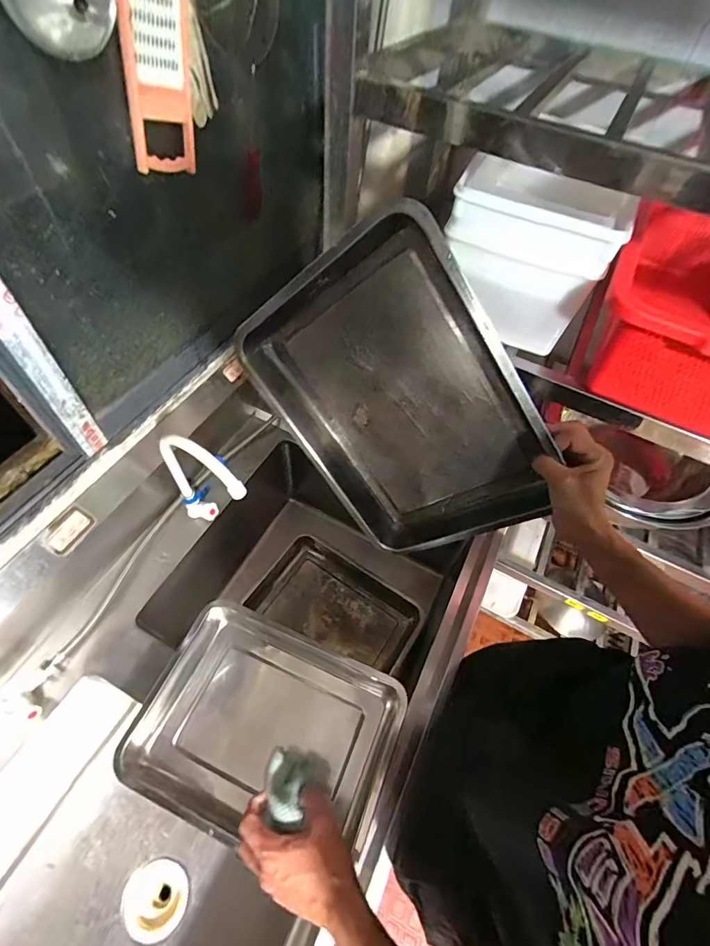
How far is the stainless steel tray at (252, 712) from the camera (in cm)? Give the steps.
Opposite edges: (155, 688), (381, 796)
Real span ≈ 37.5 cm
Span in pixels = √((381 - 155)² + (796 - 688)²) = 250 px
Focal length ≈ 420 px
Depth = focal length · real span / span in pixels = 420 · 37.5 / 250 = 63.0 cm
